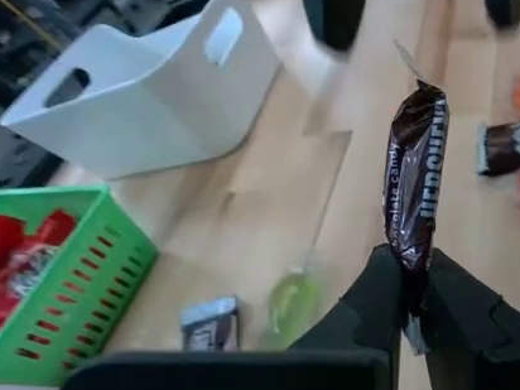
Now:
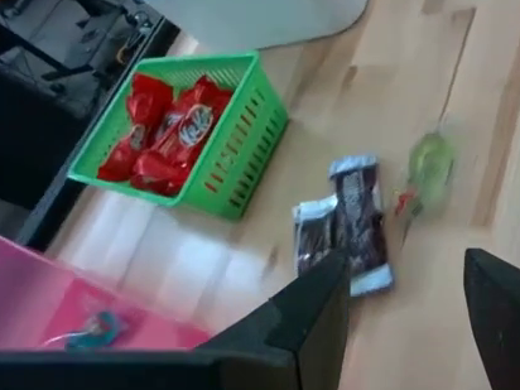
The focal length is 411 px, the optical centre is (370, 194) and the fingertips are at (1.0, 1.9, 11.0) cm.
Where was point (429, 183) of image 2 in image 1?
[288, 334]
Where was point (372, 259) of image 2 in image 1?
out of view
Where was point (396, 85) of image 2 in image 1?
[272, 212]
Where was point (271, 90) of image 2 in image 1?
[131, 224]
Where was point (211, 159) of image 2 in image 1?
[29, 317]
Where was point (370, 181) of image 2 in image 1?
[223, 335]
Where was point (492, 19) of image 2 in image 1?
[367, 142]
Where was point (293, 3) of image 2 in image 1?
[166, 128]
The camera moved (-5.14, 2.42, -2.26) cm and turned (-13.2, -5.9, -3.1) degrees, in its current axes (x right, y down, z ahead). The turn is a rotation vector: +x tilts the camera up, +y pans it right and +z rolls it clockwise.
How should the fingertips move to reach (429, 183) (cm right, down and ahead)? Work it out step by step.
Match in image 1: (288, 334)
Lens distortion: small
Without the rotation = (288, 334) rotated by (13.2, 5.9, 3.1) degrees = (330, 230)
Parallax in x = 330 - 429 = -99 px
Pixels from centre = 330 - 370 = -40 px
Depth = (focal length * move right - pixels from centre * move ahead) / parallax = (411 * (-5.14) - (-40) * (-2.26)) / (-99) = (-2112.54 - 90.4) / (-99) = -2202.94 / (-99) = 22.3 cm
Right of the camera = (x - centre x) * depth / focal length = (429 - 370) * 22.3 / 411 = 3.2 cm
Down from the camera = (y - centre y) * depth / focal length = (183 - 194) * 22.3 / 411 = -0.6 cm
Offset = (right, down, depth) - fingertips = (3.2, -0.6, 22.3) - (1.0, 1.9, 11.0) = (2.2, -2.5, 11.3) cm
Between the fingers? no
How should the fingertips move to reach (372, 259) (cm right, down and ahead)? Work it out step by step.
Match in image 1: out of view, so can't triangulate
Depth: about 20.8 cm
Right of the camera = (x - centre x) * depth / focal length = (372 - 370) * 20.8 / 411 = 0.1 cm
Down from the camera = (y - centre y) * depth / focal length = (259 - 194) * 20.8 / 411 = 3.3 cm
Offset = (right, down, depth) - fingertips = (0.1, 3.3, 20.8) - (1.0, 1.9, 11.0) = (-0.9, 1.4, 9.8) cm
Between the fingers? no
